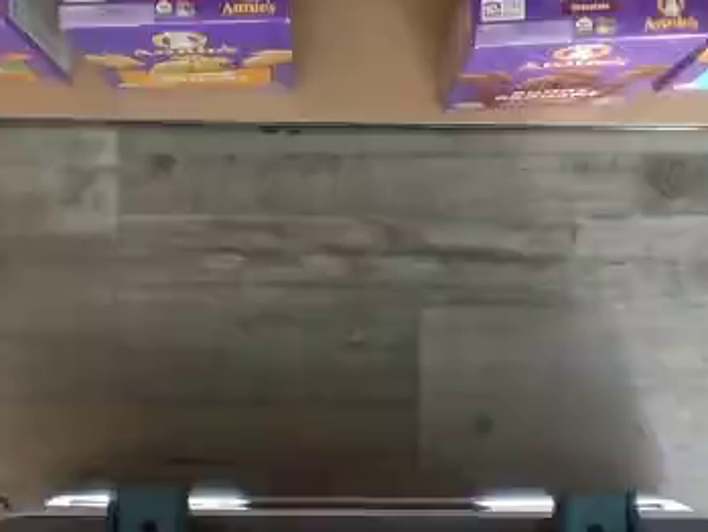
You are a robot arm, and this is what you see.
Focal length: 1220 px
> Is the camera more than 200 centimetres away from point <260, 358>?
No
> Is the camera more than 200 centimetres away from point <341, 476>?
No
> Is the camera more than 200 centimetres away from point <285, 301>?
No
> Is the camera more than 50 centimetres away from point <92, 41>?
Yes
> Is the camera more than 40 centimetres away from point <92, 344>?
Yes
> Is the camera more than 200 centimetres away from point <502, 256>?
No
